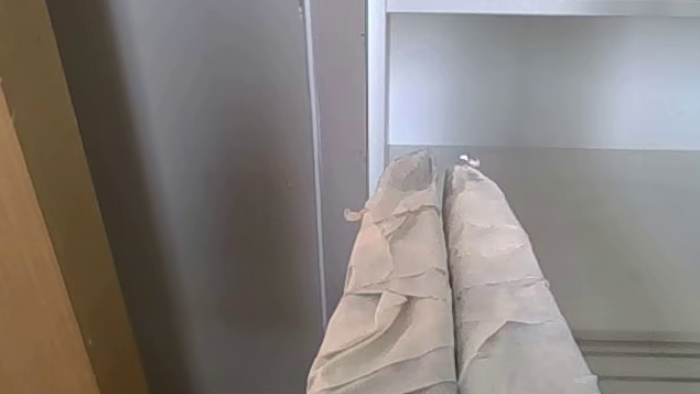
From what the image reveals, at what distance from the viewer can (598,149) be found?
1.31 m

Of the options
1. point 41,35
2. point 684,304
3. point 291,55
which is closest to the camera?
point 41,35

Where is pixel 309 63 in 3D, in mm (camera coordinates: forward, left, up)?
(620, 35, 114)

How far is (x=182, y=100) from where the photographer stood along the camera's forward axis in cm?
64.2

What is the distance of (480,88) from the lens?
4.144 feet

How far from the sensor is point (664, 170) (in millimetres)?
1246

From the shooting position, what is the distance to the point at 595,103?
125.9 centimetres

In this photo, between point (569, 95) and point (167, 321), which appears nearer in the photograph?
point (167, 321)

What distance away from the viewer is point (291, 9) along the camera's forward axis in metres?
0.60

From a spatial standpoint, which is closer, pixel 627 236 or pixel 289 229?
pixel 289 229

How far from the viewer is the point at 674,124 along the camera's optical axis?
4.173ft

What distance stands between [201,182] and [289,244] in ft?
0.36

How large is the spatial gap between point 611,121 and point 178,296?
2.819ft

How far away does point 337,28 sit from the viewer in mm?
604

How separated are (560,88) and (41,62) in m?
1.07

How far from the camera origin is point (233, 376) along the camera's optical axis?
83.3cm

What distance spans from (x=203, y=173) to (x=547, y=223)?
0.64 m

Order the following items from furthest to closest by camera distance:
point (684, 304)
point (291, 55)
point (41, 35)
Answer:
point (684, 304), point (291, 55), point (41, 35)

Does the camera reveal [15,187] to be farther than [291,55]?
No

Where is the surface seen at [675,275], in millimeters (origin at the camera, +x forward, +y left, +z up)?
(1033, -472, -113)

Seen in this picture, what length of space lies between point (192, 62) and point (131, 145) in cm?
10.6

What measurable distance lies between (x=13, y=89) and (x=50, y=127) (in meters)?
0.03

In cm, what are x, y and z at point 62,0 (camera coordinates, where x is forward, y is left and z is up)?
(60.0, 23.7, 16.2)
